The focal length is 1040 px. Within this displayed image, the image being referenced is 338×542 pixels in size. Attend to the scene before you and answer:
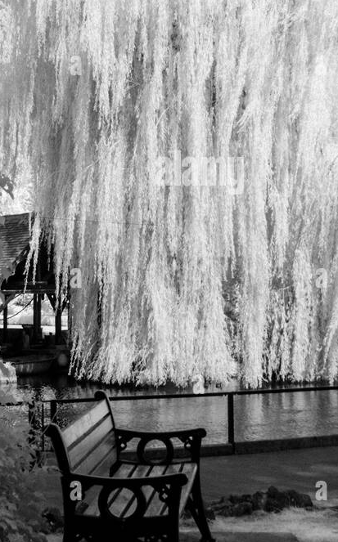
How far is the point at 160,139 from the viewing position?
18.2 meters

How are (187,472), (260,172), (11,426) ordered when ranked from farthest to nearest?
1. (260,172)
2. (187,472)
3. (11,426)

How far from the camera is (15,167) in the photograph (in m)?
19.0

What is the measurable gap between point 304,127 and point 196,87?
6.91ft

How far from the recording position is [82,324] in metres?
19.1

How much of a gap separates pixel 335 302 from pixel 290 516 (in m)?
12.7

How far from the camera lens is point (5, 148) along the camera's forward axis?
742 inches

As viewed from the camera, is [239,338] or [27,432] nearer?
[27,432]

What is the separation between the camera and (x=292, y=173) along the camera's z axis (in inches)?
735

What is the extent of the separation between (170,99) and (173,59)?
752mm

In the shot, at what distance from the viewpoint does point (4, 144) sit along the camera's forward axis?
18838mm

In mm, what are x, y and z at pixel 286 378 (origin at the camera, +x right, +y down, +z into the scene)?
(2163, 1975, 19232)

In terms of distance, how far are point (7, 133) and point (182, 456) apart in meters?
9.56

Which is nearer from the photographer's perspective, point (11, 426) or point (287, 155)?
point (11, 426)

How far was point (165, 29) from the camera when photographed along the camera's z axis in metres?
17.9

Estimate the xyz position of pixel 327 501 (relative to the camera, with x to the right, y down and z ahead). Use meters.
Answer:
(1.07, 1.55, 7.03)

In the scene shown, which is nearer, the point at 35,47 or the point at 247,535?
the point at 247,535

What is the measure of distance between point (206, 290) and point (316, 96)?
4.00 metres

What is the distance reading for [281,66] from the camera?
723 inches

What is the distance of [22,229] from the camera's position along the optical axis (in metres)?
29.0

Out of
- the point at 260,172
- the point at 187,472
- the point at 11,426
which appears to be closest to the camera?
the point at 11,426

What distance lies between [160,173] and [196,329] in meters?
2.78

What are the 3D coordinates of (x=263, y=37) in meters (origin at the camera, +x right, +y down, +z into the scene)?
(1.66, -4.12, 18.02)
